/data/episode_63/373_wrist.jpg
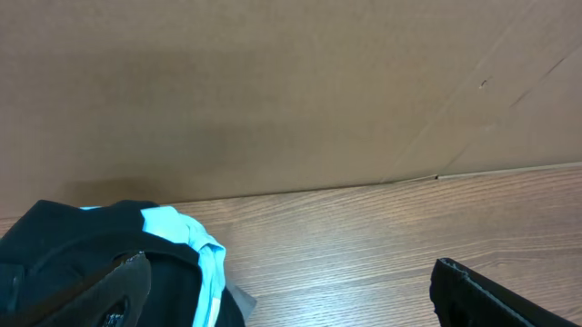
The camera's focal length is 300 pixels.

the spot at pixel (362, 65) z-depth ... 30.8 cm
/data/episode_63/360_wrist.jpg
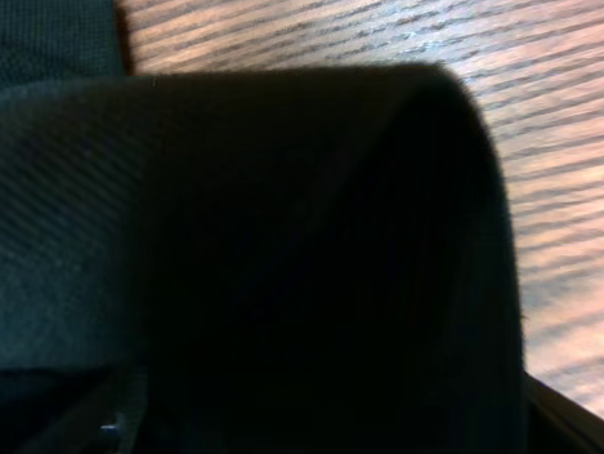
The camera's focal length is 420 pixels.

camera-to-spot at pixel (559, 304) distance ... 10.2 cm
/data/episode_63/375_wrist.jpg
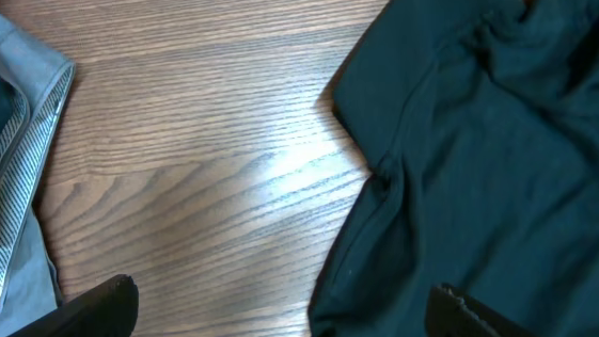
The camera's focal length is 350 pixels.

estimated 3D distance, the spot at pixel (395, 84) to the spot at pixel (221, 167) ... 15.3 cm
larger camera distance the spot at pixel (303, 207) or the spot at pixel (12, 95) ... the spot at pixel (303, 207)
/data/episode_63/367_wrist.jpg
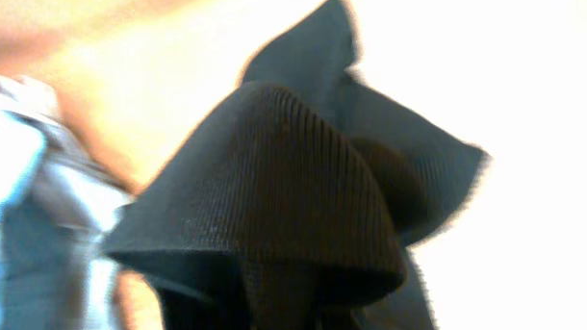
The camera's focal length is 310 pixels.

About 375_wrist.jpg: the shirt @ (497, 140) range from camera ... 29.7 cm
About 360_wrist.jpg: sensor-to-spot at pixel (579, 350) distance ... 10.4 cm
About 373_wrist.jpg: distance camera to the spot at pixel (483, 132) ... 48.2 cm
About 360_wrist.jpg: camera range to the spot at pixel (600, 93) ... 9.1 cm
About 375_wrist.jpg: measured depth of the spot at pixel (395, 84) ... 28.1 cm
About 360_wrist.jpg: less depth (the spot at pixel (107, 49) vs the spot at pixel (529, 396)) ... the spot at pixel (529, 396)
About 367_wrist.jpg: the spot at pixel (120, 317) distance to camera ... 29.2 cm
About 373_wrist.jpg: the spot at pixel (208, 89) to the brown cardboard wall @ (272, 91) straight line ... 6.6 cm
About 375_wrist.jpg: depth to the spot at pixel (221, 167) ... 26.7 cm
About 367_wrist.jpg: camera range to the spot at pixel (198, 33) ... 27.5 cm
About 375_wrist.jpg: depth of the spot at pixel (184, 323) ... 25.8 cm
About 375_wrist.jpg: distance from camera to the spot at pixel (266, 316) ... 26.7 cm
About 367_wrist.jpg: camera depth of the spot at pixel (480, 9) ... 23.7 cm
